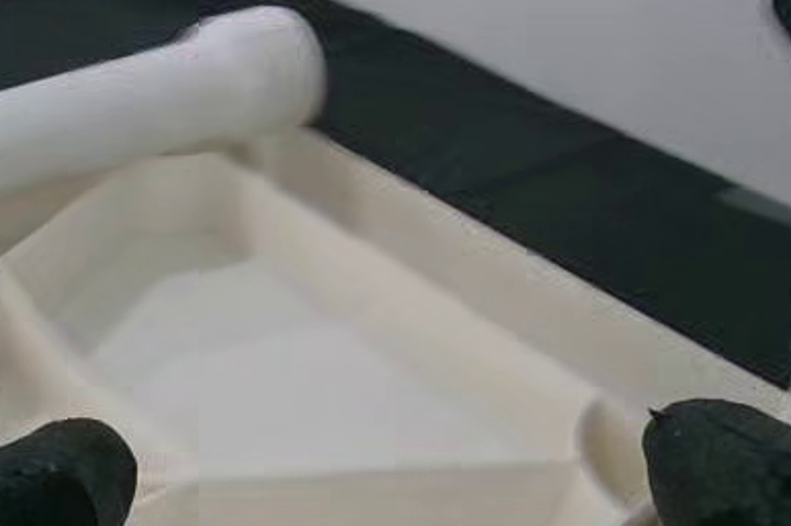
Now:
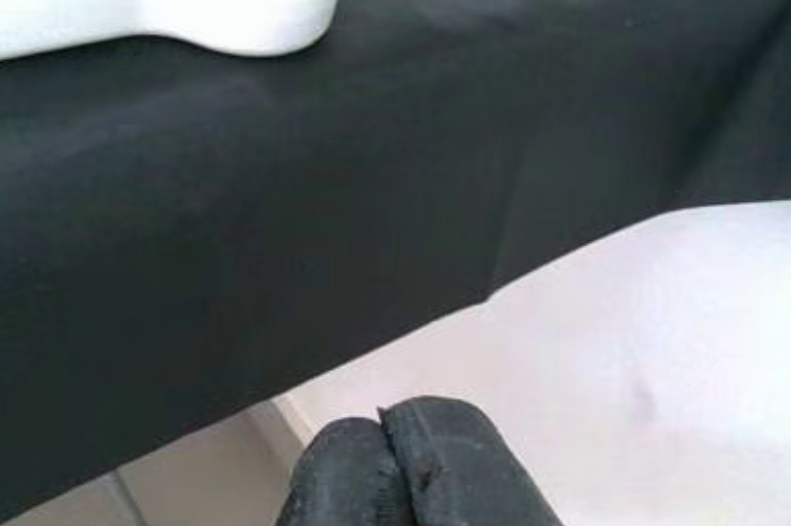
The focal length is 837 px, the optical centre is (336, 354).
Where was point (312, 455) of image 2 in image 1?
on the gripper
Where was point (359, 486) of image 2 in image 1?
on the gripper
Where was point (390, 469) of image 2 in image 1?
on the gripper
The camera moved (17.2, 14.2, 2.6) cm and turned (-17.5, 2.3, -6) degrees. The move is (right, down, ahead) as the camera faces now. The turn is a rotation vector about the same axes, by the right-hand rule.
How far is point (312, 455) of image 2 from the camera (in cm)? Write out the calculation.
In image 1: it moves with the camera, so can't triangulate
Depth by eye ≈ 8.4 cm
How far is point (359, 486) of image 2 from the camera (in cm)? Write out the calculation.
In image 1: it moves with the camera, so can't triangulate
Depth by eye ≈ 7.4 cm
